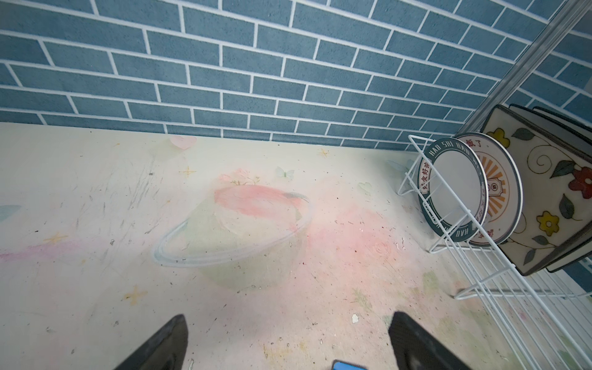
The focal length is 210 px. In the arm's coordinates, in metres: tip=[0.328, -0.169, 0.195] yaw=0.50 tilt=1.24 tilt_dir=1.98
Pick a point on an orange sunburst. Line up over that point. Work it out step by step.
Orange sunburst: pixel (503, 192)
Where the gripper would land: below the picture
Gap right in the picture ≈ 0.363 m
Gap up in the picture ≈ 0.204 m
Picture right, in the arm's axes = (cos(yaw), sin(yaw)) = (cos(0.50), sin(0.50)) = (0.878, 0.479)
Picture up, in the arm's axes = (-sin(yaw), cos(yaw)) = (-0.479, 0.878)
Move = gap right · picture right + gap up · picture up = 0.363 · (0.878, 0.479) + 0.204 · (-0.479, 0.878) = (0.221, 0.353) m
Goal = tip + move = (0.328, -0.169) + (0.221, 0.353) = (0.549, 0.184) m
Length of the move = √(0.221² + 0.353²) = 0.416 m
Lined up before the move (within 0.02 m)? 0.416 ≥ 0.02, so no
